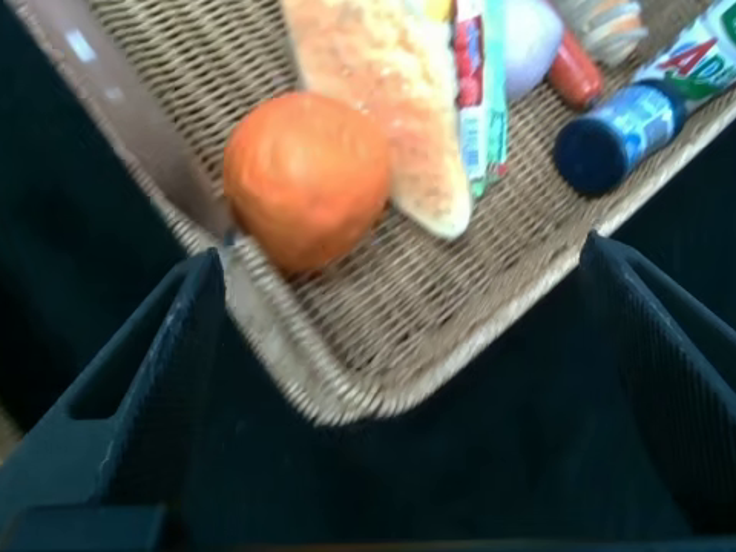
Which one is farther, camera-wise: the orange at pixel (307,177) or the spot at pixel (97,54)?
the orange at pixel (307,177)
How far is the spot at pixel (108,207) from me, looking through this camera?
22.2 centimetres
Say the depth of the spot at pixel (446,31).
23.0 centimetres
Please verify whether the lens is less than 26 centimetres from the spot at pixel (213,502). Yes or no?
yes
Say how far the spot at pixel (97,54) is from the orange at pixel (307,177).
9.0 centimetres
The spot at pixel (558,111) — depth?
34.3 centimetres
